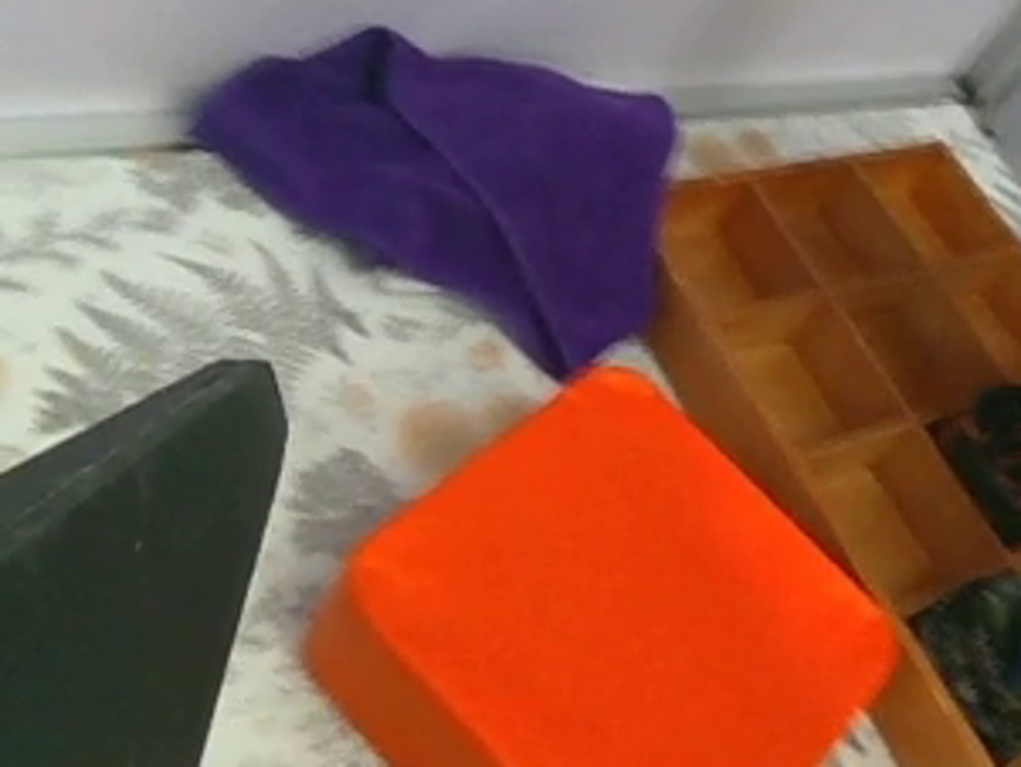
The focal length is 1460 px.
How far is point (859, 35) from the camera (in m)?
1.01
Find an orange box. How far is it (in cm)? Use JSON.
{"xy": [602, 649], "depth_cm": 56.5}
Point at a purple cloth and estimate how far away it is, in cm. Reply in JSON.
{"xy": [469, 164], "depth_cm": 73.5}
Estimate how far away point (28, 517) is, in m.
0.10
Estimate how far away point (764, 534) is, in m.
0.64
